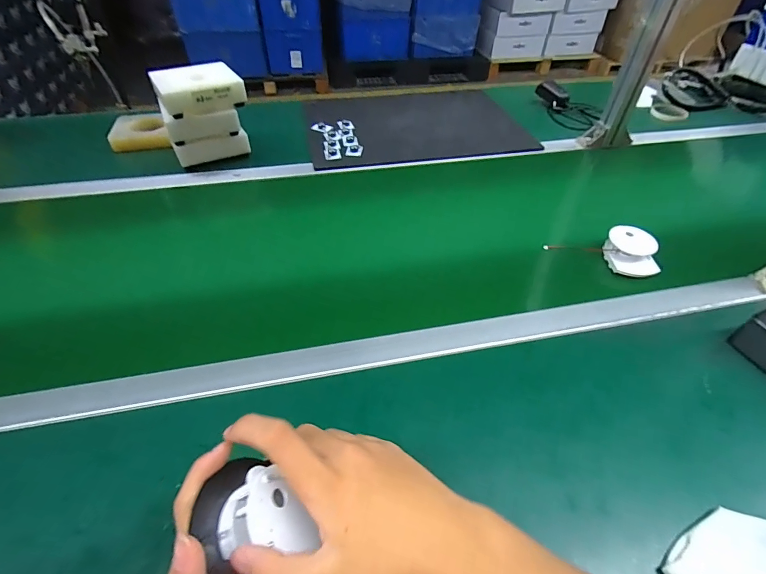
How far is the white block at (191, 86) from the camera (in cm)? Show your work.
Opposite edges: (156, 96), (244, 83)
True size ≈ 16.6 cm
Apparent size = sqrt((244 - 156)^2 + (96 - 83)^2) = 89 px
Focal length ≈ 390 px
Depth = focal length * true size / apparent size = 390 * 16.6 / 89 = 72.7 cm
